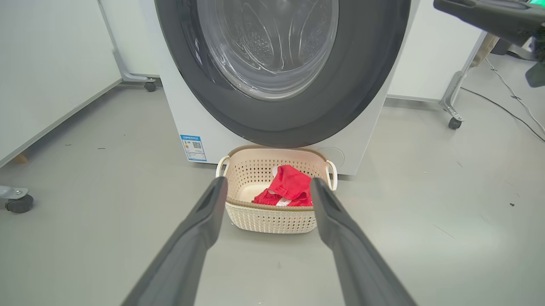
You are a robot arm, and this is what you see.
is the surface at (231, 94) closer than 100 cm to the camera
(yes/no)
yes

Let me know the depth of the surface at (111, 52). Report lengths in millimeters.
1030 mm

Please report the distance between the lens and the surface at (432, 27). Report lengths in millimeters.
835 mm

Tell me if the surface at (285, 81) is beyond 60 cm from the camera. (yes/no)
no

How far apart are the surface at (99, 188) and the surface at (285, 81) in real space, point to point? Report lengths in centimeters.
56.0 cm

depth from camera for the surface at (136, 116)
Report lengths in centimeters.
86.0 cm

